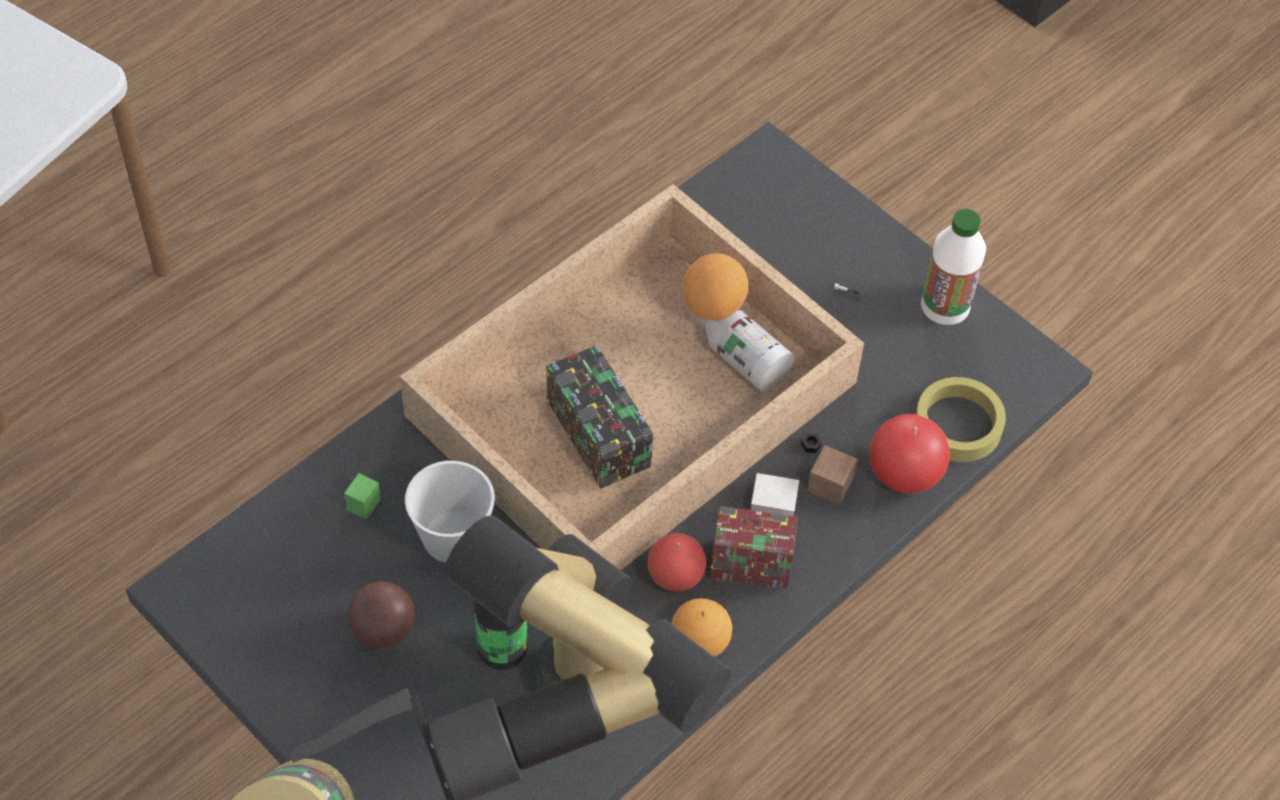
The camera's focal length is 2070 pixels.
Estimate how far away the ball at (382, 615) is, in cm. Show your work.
Actual size ≈ 6.5 cm
Edge pixels: (348, 615), (414, 615)
Size in pixels = 414 − 348 = 66 px
Depth = focal length × actual size / size in pixels = 2070 × 6.5 / 66 = 203.9 cm
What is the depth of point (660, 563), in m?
2.11
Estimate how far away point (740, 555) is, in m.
2.11
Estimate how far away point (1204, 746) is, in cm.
301.2
